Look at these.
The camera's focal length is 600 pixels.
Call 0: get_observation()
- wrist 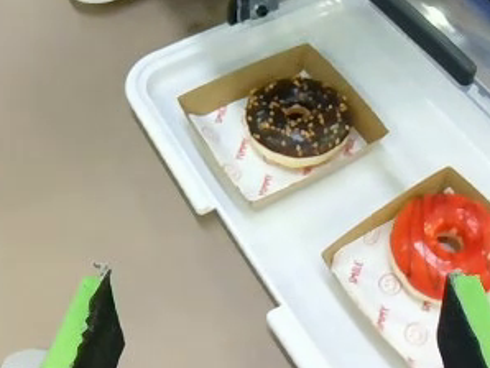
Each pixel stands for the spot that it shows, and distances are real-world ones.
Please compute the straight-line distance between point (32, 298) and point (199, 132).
20.2 cm.
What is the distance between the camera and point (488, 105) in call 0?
54.0 cm.
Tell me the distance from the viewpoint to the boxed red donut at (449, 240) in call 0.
44.6 cm.
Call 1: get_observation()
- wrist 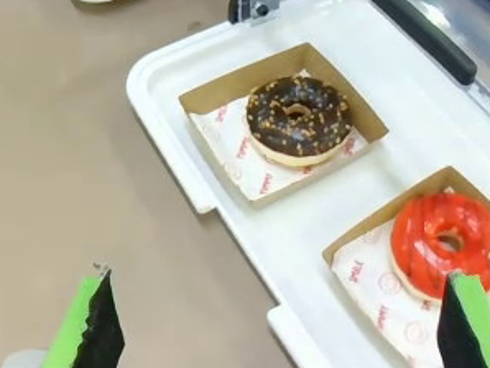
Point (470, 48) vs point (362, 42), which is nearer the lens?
Point (470, 48).
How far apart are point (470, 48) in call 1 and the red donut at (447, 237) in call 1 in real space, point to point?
17.1 cm.
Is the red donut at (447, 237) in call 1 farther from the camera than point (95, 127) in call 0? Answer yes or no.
No.
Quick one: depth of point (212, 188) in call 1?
50.0 cm.
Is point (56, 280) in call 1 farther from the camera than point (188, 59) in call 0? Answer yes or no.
No.
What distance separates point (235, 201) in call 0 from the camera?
49.1 cm.
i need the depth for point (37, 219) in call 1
50.0 cm.
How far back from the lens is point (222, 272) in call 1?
47.4 cm.
